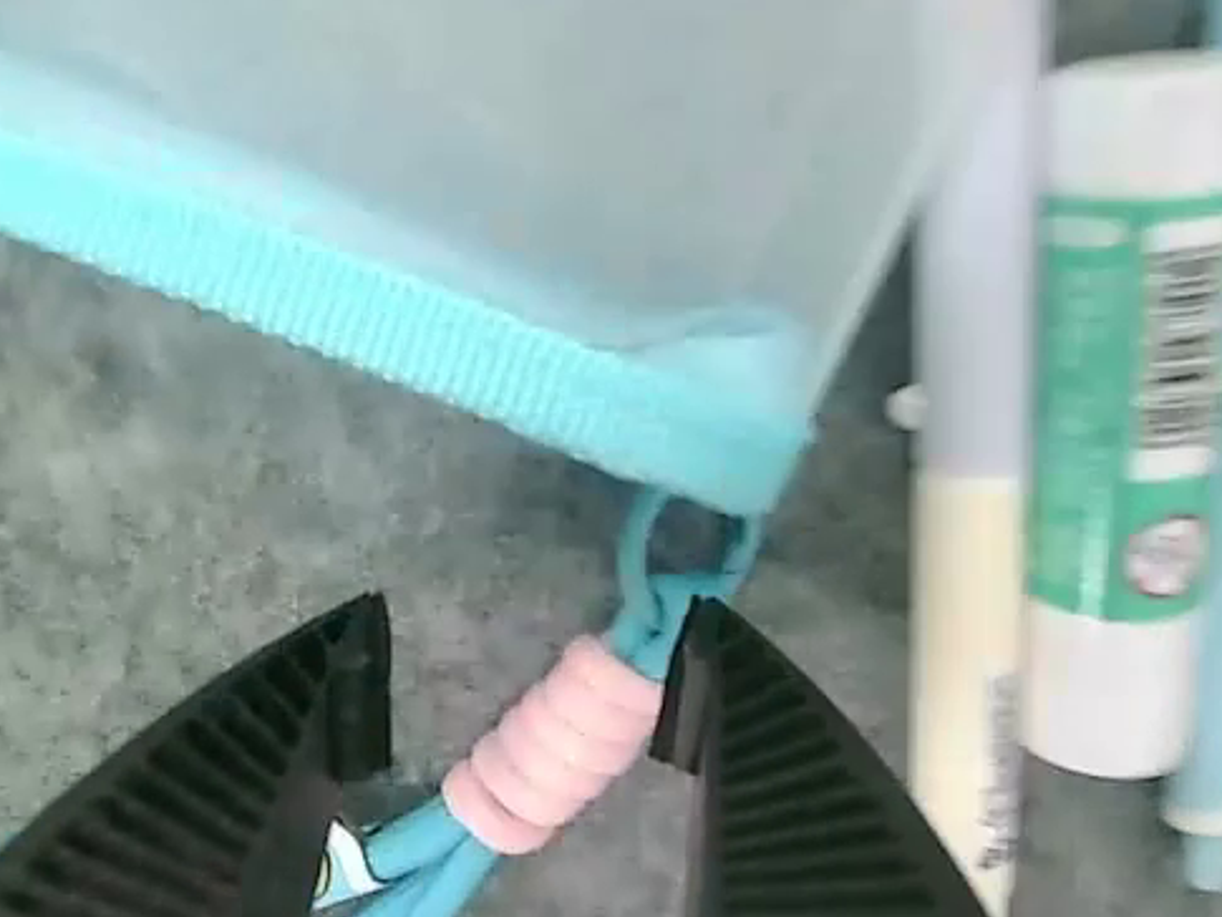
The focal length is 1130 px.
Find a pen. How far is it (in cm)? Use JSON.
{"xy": [963, 603], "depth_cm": 13.4}
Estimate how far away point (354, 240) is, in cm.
13.2
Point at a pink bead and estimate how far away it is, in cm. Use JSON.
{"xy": [550, 751], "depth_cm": 14.6}
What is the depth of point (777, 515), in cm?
14.3
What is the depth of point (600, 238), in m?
0.132
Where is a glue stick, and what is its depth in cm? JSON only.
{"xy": [1127, 401], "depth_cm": 12.1}
